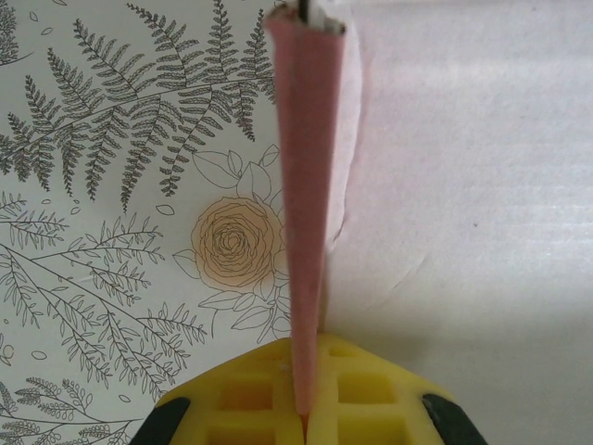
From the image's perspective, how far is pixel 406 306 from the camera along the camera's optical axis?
5.52 inches

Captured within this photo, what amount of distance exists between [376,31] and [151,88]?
4.18 inches

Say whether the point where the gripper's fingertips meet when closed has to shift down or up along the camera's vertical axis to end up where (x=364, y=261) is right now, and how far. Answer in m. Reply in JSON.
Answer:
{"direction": "up", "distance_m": 0.019}

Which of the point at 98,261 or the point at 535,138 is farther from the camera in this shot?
the point at 98,261

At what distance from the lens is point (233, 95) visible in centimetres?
16.2

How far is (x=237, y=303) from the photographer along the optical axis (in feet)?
0.502

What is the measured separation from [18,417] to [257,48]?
0.659ft

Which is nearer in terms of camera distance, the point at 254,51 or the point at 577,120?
the point at 577,120

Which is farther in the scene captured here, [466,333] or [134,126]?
[134,126]

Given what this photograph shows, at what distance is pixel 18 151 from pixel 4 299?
0.239 ft

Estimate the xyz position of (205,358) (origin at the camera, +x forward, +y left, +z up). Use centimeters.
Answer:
(15.3, 4.0, -5.7)

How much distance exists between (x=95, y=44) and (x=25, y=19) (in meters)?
0.045

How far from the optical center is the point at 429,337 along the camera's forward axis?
0.139 metres

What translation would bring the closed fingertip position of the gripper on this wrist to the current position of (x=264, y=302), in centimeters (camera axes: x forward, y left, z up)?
(5.7, 1.6, 0.1)

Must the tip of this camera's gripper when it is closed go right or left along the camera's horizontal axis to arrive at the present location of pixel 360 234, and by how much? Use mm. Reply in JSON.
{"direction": "right", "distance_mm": 23}

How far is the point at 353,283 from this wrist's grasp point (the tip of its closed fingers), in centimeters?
5.5

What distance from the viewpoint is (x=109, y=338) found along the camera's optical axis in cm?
16.1

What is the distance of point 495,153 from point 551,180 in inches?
0.90

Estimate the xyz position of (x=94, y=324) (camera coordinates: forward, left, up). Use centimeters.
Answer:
(16.3, 9.4, -4.6)

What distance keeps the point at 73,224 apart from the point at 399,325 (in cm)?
15.4

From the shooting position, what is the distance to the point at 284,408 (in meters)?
0.063

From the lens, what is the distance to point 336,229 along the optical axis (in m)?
0.148

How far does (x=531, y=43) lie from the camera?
14.3 cm

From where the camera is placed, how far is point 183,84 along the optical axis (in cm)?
16.7

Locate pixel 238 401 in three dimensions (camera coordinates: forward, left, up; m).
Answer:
(0.073, 0.013, -0.037)
